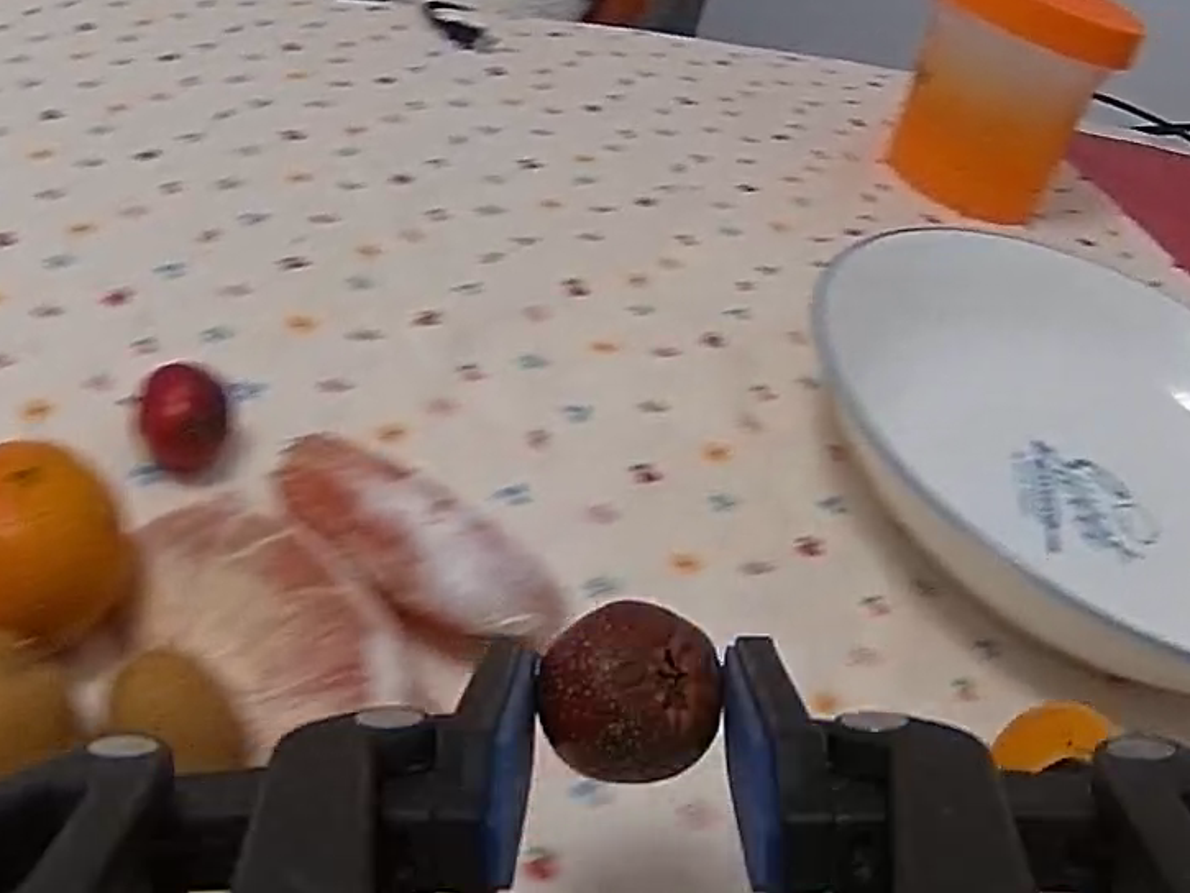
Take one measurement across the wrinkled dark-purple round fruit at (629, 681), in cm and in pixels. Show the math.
Physical size ≈ 2.2 cm
Edge pixels: (629, 601), (629, 782)
Size in pixels = 782 − 601 = 181 px
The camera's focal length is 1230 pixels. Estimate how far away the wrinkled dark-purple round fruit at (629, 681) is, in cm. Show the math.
Distance = focal length × physical size / size in pixels = 1230 × 2.2 / 181 = 15.0 cm
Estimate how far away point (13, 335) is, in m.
0.29
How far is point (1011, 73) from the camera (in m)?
0.49
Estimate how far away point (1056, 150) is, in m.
0.52
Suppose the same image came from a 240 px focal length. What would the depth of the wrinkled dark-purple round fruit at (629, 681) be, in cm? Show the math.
Distance = focal length × physical size / size in pixels = 240 × 2.2 / 181 = 2.9 cm
